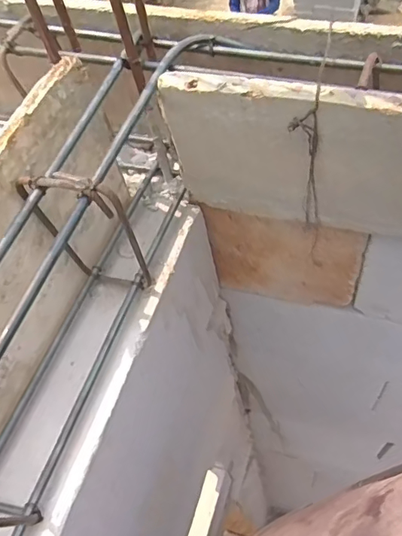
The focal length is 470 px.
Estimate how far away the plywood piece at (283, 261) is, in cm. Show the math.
Endpoints: (208, 237), (362, 265)
Actual span ≈ 19.3 cm
Apparent span = sqrt((362 - 208)^2 + (265 - 237)^2) = 157 px
Distance from the camera = focal length * actual span / apparent span = 470 * 19.3 / 157 = 57.8 cm
